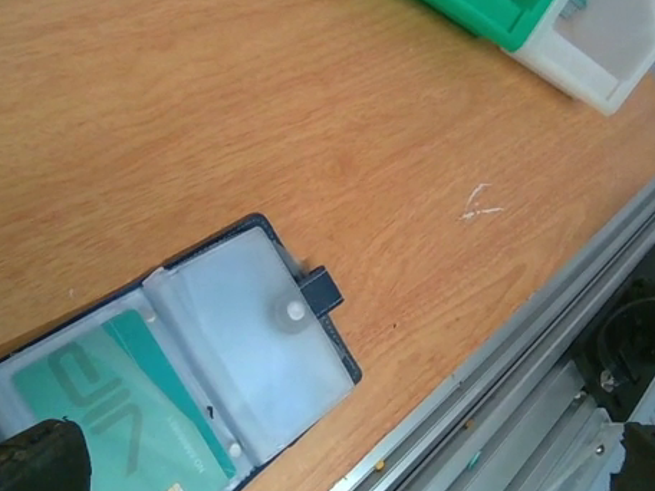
Q: The spot at (591, 276) — depth?
A: 44.6 cm
Q: how much further back is the spot at (540, 59) compared to the spot at (30, 332)
A: 19.8 cm
Q: What's the distance from my viewpoint to the spot at (290, 358)?
A: 26.6 cm
Q: Say the depth of the spot at (247, 477).
A: 25.0 cm
Q: Please tell me the depth of the spot at (533, 165) as seen from the camera.
A: 43.8 cm
Q: Find the distance between the spot at (132, 329) and the camera.
A: 23.6 cm
Q: What's the distance between the spot at (591, 276) and the spot at (30, 332)?
A: 39.8 cm
Q: Distance between the spot at (533, 165) and the spot at (540, 59) please
A: 8.0 cm
